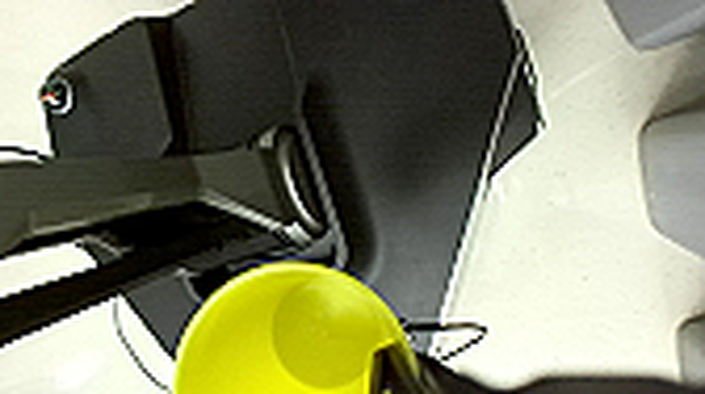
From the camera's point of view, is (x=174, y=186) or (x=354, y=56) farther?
(x=354, y=56)

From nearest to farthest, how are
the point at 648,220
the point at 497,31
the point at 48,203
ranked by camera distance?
1. the point at 48,203
2. the point at 497,31
3. the point at 648,220

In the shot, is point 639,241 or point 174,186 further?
point 639,241

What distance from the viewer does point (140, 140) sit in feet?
1.72

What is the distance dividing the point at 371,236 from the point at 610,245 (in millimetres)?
492

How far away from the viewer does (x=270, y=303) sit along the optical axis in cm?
17.1

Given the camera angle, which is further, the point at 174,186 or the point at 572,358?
the point at 572,358

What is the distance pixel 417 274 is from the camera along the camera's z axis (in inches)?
15.72

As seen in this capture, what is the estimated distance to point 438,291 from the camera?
0.40 m

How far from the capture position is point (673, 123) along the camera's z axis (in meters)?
0.52

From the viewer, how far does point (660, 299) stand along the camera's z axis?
64.8 centimetres

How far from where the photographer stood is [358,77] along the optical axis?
422 millimetres

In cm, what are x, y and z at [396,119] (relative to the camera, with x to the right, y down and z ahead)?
(4.8, -8.4, 40.8)

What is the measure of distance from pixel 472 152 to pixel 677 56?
47.3cm

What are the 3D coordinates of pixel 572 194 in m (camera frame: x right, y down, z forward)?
(0.383, -0.004, 0.657)

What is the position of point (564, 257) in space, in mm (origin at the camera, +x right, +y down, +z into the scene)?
(379, 109, 676)

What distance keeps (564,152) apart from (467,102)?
1.179 feet

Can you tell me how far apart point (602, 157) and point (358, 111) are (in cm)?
46.9

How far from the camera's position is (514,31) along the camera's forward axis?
385 millimetres

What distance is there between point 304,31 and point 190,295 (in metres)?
0.34

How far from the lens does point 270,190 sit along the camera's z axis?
33.7 cm

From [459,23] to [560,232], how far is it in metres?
0.45

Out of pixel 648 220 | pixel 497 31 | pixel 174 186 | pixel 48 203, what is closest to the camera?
pixel 48 203
